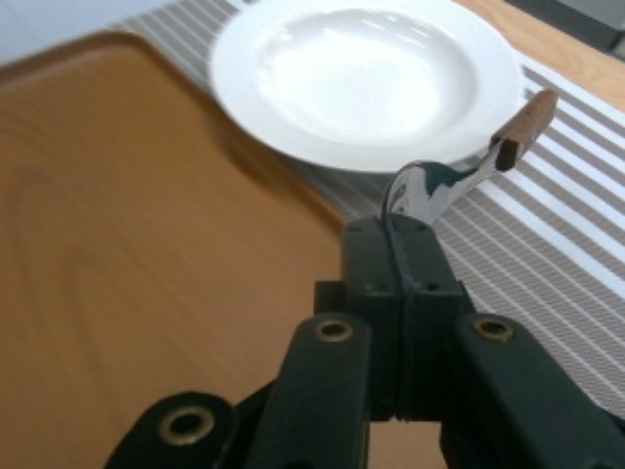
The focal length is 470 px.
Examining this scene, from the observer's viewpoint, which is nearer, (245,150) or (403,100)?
(245,150)

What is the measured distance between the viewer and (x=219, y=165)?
11.46 inches

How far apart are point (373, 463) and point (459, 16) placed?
1.018 feet

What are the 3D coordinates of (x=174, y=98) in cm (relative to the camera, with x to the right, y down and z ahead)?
(-9.4, -9.4, 32.6)

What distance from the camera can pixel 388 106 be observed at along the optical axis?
1.030ft

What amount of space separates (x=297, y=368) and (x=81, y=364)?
0.190 metres

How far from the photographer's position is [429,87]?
32.4cm

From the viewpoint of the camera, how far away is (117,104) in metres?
0.322

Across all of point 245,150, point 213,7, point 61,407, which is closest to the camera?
point 61,407

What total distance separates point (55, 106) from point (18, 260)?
121mm

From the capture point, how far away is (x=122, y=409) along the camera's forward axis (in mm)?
209

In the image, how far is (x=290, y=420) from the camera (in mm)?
56

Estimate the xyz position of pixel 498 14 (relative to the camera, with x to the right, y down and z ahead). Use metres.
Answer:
(0.174, -0.206, 0.424)

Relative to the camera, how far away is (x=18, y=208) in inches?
10.69

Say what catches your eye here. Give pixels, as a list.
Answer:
- spoon (528, 126)

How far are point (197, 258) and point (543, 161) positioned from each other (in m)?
0.228

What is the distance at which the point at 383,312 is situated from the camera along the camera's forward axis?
82mm

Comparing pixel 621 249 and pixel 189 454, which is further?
pixel 621 249
